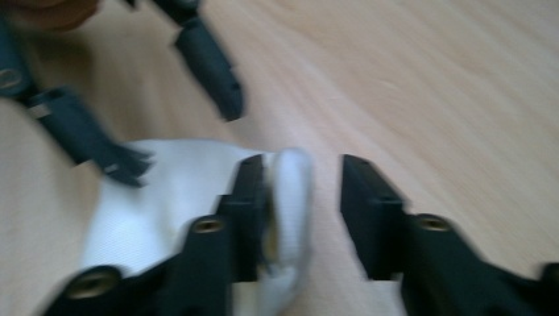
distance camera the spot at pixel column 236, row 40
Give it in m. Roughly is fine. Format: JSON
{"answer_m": 0.21}

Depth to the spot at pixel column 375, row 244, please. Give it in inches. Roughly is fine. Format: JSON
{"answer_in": 3}

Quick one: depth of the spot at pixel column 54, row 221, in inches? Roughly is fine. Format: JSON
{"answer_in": 5}

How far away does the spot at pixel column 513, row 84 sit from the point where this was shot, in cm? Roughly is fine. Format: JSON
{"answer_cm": 22}

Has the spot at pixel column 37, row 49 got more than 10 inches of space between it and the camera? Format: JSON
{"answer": false}

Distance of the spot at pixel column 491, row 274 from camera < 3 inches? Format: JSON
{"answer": true}

